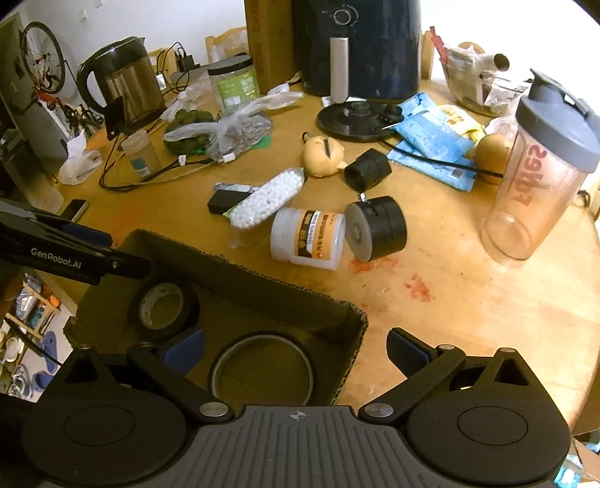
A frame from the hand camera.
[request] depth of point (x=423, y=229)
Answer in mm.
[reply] 253
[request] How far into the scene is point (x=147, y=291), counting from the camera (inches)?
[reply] 9.3
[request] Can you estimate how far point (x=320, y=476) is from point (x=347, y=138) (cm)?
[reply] 36.0
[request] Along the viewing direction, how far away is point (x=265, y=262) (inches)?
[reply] 10.0
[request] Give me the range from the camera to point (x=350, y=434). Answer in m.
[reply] 0.047
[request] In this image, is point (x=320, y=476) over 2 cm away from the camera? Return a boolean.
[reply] True
